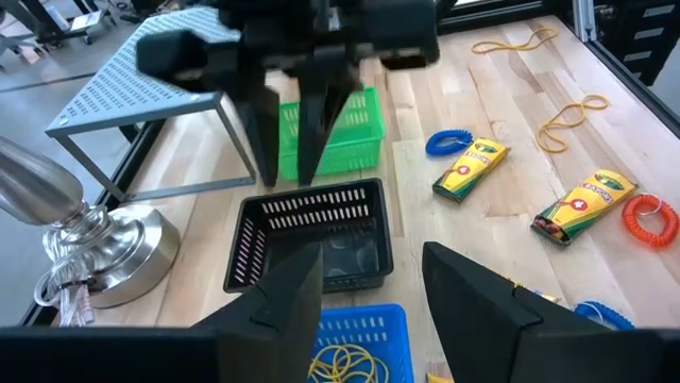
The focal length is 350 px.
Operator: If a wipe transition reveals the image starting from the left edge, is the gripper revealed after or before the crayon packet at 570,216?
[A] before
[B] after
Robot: A
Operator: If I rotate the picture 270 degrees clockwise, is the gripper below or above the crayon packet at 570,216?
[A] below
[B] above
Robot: A
